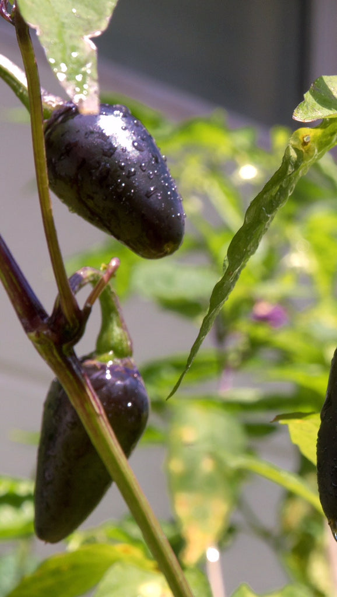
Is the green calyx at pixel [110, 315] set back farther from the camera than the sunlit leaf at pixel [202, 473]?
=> No.
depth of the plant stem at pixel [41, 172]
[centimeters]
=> 19.9 centimeters.
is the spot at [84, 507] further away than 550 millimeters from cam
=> No.
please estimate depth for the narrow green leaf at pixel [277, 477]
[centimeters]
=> 30.0 centimeters.
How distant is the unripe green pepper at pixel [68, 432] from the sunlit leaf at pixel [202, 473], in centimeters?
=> 18.1 centimeters.
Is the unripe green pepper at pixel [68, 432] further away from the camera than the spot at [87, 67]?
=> Yes.
